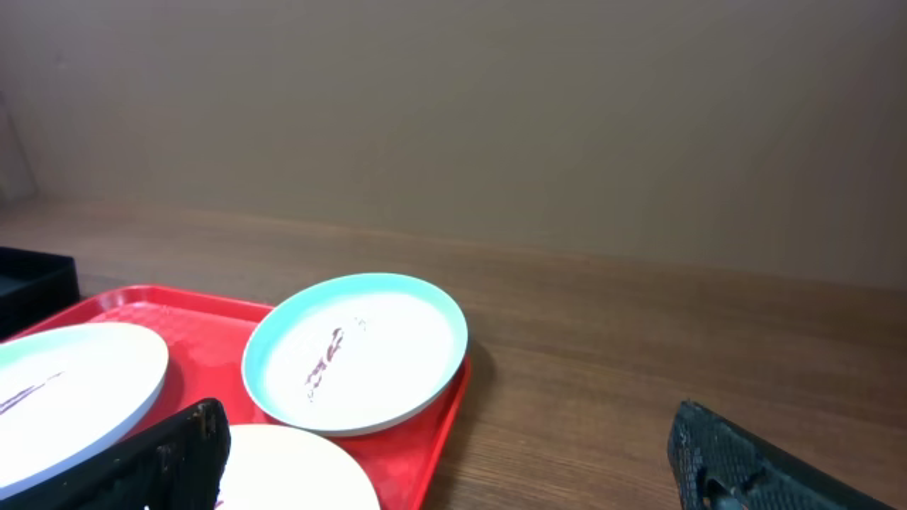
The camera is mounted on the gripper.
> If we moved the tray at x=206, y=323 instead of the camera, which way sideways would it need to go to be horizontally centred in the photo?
right
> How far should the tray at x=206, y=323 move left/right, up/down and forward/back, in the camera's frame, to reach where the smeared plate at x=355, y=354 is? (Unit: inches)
right by 6.3, down by 0.7, back by 2.2
